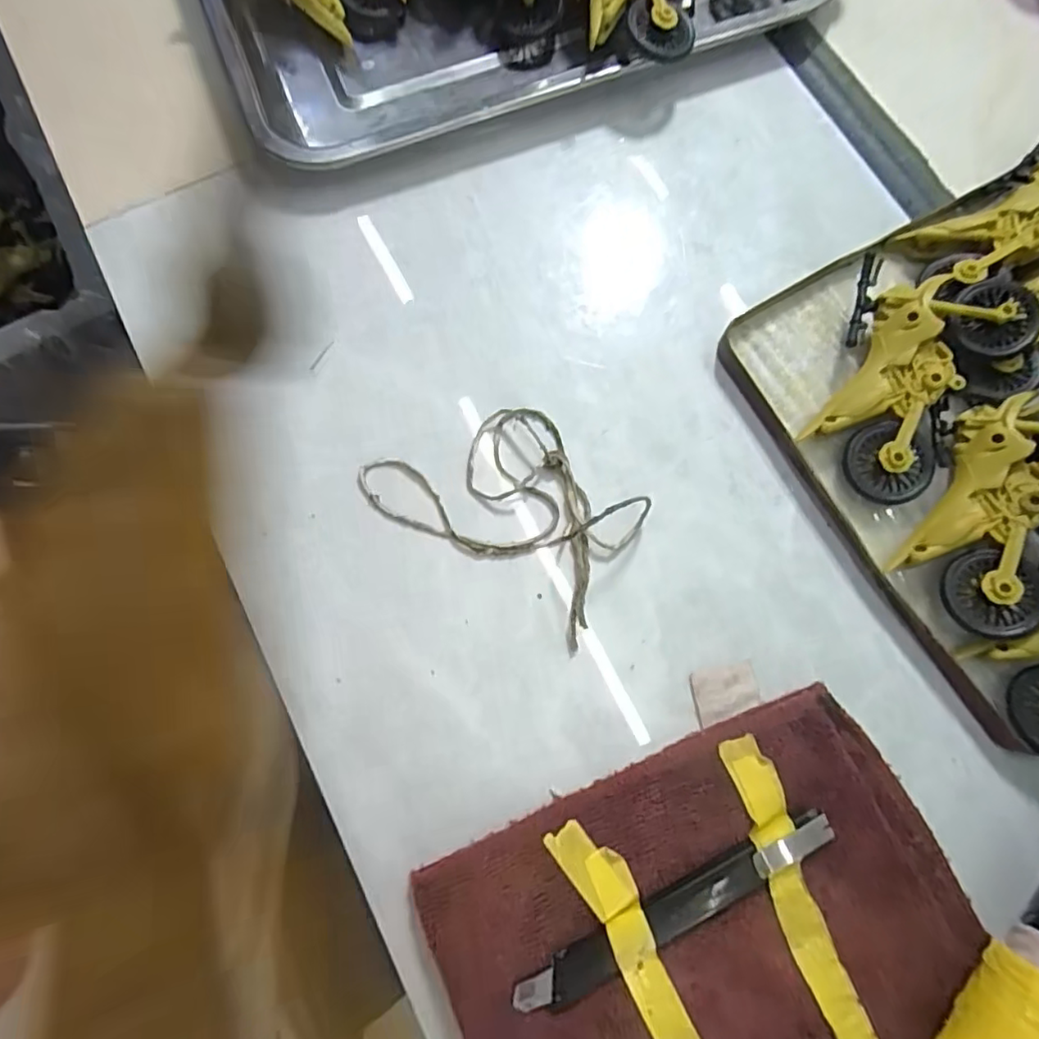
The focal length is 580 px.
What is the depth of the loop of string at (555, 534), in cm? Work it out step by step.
Edges: (362, 467), (586, 629)
Real size across the line of sight ≈ 13.2 cm
Size in the image = sqrt((586 - 362)^2 + (629 - 467)^2) = 276 px
Distance = focal length * real size / size in the image = 580 * 13.2 / 276 = 27.7 cm
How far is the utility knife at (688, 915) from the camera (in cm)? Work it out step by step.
Edges: (514, 1009), (827, 821)
Real size across the line of sight ≈ 14.5 cm
Size in the image = sqrt((827 - 514)^2 + (1009 - 821)^2) = 365 px
Distance = focal length * real size / size in the image = 580 * 14.5 / 365 = 23.0 cm
